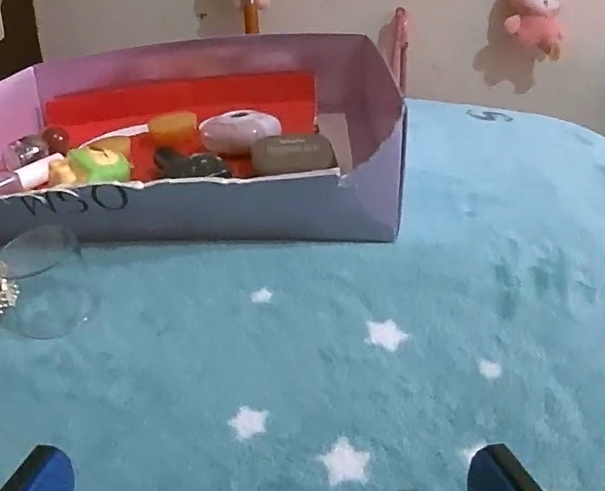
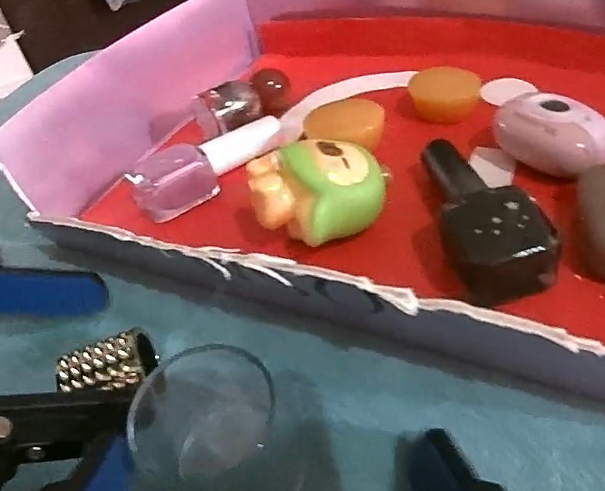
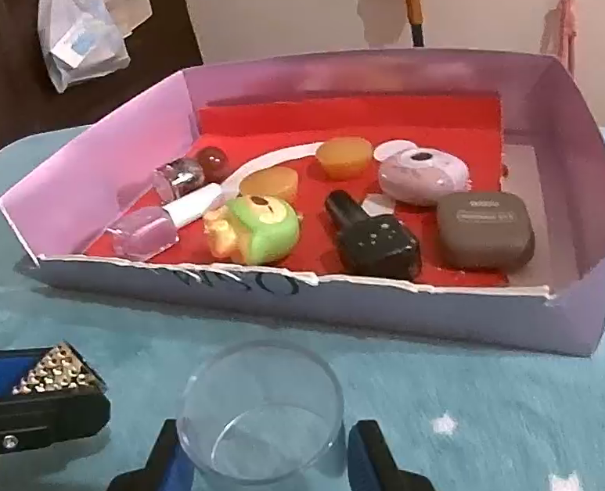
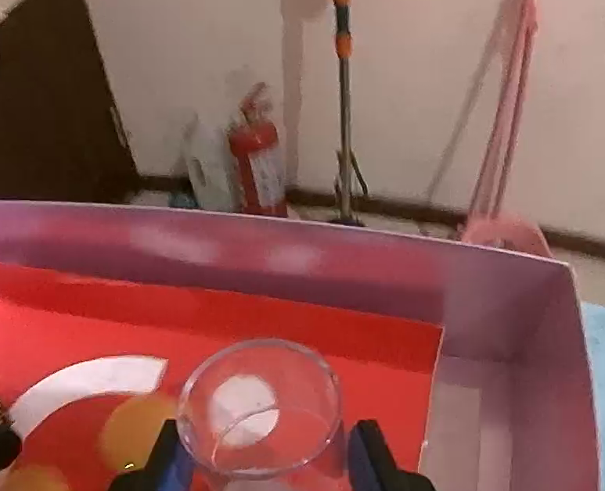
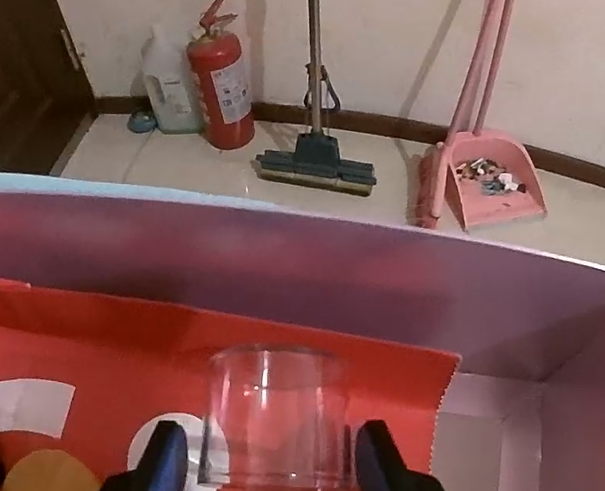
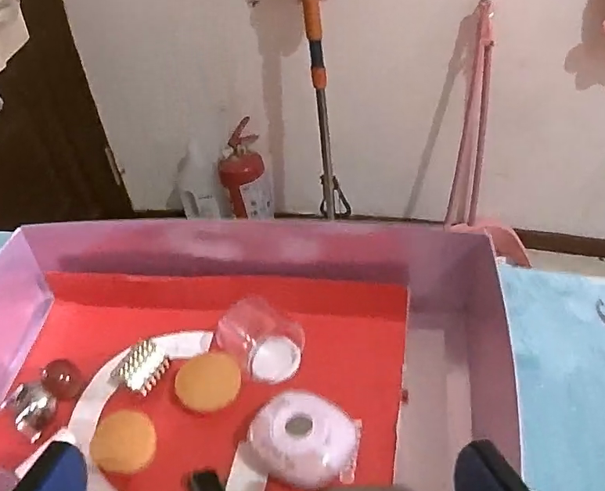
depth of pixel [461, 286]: 0.274 m
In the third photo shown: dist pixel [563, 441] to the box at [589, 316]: 0.047 m
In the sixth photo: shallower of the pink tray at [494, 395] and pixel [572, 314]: the pink tray at [494, 395]
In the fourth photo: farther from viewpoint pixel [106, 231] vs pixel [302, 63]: pixel [302, 63]
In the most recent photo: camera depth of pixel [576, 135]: 1.097 m
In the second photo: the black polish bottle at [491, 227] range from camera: 0.141 m
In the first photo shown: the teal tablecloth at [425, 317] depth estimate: 0.186 m
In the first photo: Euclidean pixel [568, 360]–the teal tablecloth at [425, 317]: 0.061 m
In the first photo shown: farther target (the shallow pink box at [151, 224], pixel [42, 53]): pixel [42, 53]
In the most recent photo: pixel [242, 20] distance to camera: 1.093 m
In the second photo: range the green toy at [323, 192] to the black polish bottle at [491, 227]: 0.055 m
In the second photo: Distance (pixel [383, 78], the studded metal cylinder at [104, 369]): 0.227 m
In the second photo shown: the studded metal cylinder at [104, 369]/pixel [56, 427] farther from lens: the studded metal cylinder at [104, 369]
